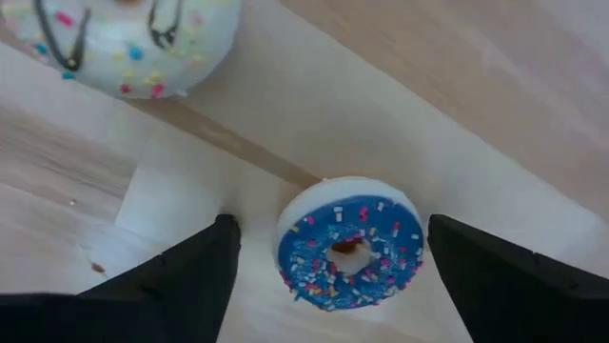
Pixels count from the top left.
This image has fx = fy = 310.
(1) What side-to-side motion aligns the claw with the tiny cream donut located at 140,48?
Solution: left 4.3 centimetres
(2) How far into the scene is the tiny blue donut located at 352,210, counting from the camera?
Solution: 8.0 centimetres
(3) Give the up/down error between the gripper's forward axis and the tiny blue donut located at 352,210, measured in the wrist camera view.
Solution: up 1.9 centimetres
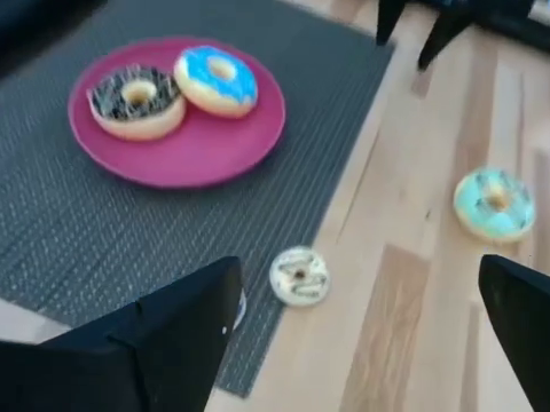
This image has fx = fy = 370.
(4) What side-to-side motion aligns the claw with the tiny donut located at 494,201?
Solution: right 15.2 centimetres
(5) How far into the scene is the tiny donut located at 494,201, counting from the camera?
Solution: 36.9 centimetres
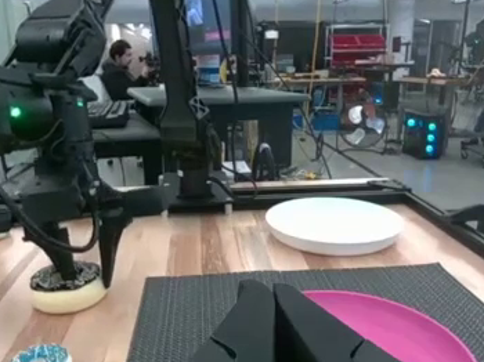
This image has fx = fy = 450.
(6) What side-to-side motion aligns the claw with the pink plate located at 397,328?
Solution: right 13.8 centimetres
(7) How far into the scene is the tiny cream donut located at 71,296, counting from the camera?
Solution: 45.2 centimetres
